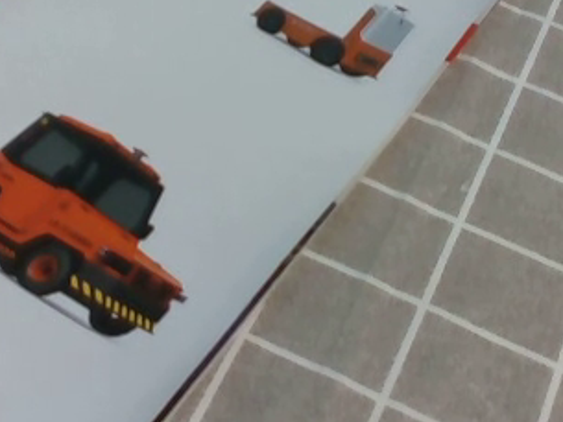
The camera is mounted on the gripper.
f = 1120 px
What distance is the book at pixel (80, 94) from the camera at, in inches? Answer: The book at pixel (80, 94) sits about 15 inches away.
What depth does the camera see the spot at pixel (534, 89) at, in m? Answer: About 0.44 meters from the camera.
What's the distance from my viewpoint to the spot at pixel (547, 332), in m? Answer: Around 0.37 meters.
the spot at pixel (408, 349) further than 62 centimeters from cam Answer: no
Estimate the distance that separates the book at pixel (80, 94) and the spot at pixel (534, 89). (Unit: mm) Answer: Close to 174 millimeters.
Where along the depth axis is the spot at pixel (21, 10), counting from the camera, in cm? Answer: That's 41 centimeters.
